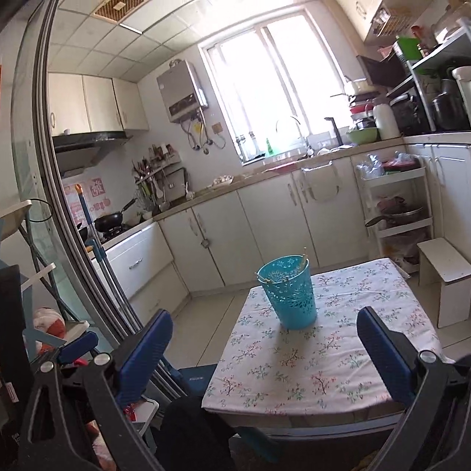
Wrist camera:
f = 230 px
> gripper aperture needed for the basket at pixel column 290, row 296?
10.9 centimetres
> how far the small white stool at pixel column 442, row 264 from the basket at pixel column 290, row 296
74.9 centimetres
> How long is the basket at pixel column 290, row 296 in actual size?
19.5 centimetres
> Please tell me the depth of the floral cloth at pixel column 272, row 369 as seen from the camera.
45.6 centimetres
